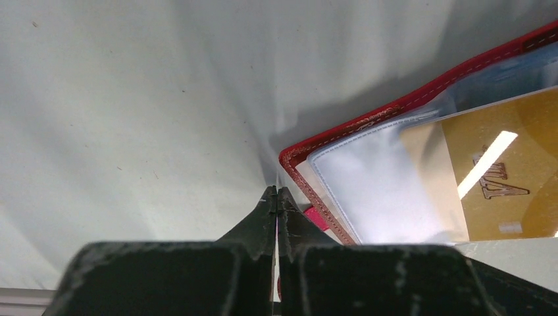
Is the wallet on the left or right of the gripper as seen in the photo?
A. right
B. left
A. right

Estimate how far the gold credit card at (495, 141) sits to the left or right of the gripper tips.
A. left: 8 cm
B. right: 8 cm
B. right: 8 cm

